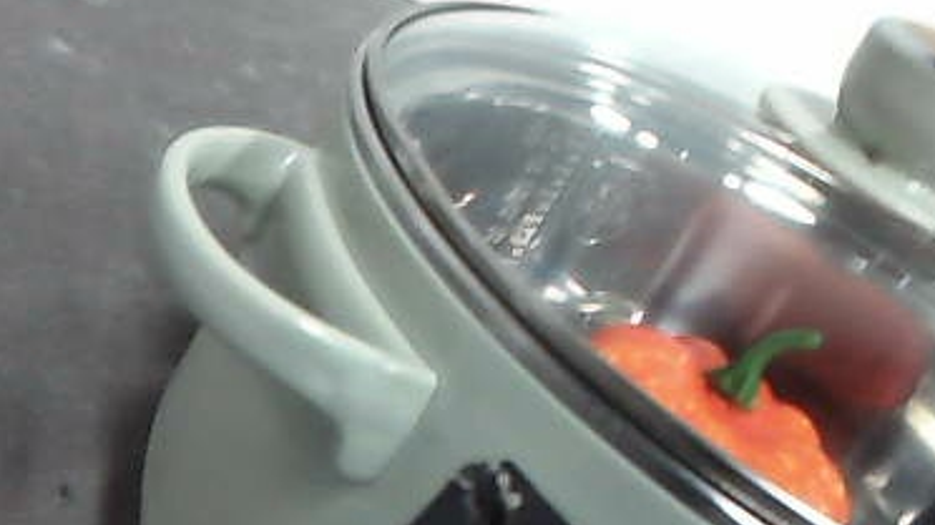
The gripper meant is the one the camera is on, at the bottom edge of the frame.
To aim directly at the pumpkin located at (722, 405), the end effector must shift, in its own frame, down.
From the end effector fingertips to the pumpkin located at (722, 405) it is 153 millimetres.
